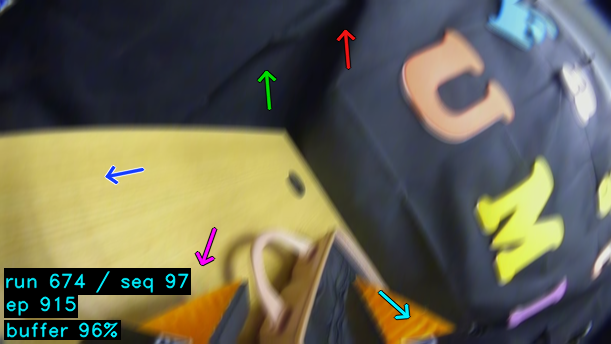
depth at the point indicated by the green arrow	56.3 centimeters
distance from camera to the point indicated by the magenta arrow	17.7 centimeters
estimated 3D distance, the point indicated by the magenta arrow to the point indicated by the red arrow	60.9 centimeters
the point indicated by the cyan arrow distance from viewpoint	8.7 centimeters
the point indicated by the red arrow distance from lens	50.3 centimeters
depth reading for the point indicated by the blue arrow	13.6 centimeters
